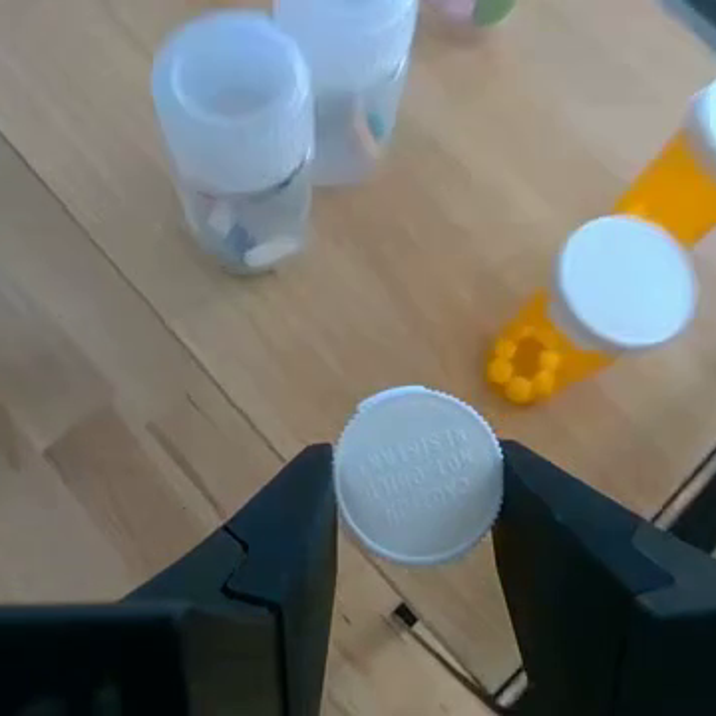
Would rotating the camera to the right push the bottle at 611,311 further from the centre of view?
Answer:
No.
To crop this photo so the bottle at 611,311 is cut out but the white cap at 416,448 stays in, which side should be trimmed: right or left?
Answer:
Right.
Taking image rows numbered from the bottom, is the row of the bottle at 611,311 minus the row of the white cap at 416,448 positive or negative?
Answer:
Positive.
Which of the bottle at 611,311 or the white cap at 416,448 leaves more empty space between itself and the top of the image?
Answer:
The white cap.
